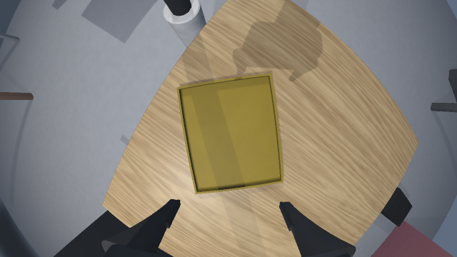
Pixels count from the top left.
Among the spot at pixel (x=198, y=58) and the tray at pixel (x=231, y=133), the end effector's fingertips are closer to the tray.
In the gripper's forward direction, the gap from the tips to the spot at pixel (x=205, y=31) measures 26.6 centimeters.
In the pointing direction, the distance still to close between the jaws and the spot at pixel (x=191, y=104) is 25.4 centimeters.
In the tool frame, the up-or-down offset from the tool line to the spot at pixel (x=205, y=31) is 23.8 centimeters up.
